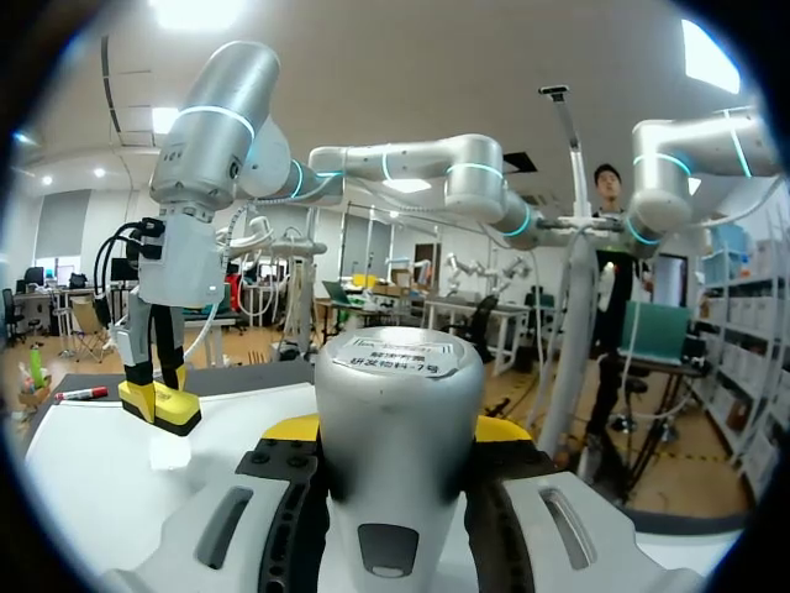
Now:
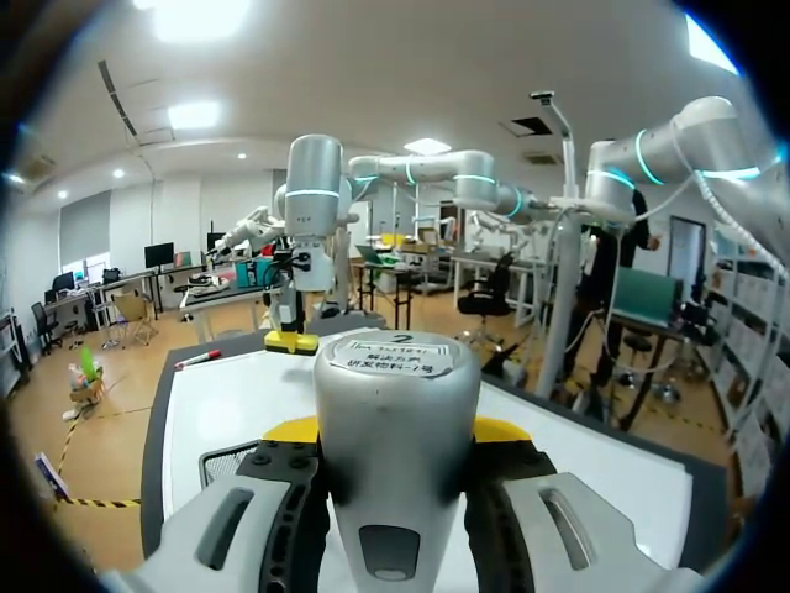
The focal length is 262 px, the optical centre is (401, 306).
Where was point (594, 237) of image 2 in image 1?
[610, 265]
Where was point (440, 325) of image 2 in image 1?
hidden
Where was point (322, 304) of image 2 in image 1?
[281, 344]
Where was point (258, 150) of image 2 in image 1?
hidden
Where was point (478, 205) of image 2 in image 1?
[481, 207]
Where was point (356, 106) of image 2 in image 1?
[337, 132]
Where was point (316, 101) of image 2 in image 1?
[297, 122]
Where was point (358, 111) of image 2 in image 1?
[339, 138]
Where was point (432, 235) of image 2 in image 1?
[406, 277]
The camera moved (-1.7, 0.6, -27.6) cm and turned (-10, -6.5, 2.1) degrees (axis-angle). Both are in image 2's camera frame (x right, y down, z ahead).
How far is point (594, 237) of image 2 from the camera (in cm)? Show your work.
Same point in image 1: (610, 265)
Lens distortion: too large to triangulate
Estimated depth ≈ 81.2 cm
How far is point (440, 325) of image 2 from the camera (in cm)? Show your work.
Same point in image 1: hidden, so can't triangulate
Estimated depth ≈ 312.1 cm
